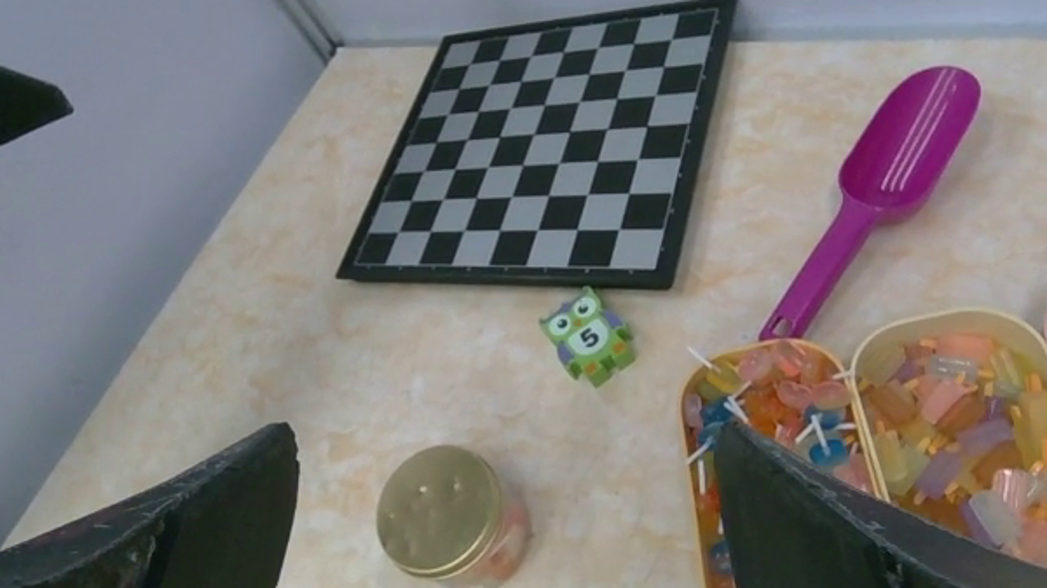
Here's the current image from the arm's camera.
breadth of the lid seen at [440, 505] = 83 mm.
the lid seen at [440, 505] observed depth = 472 mm.
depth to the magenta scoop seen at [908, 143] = 503 mm.
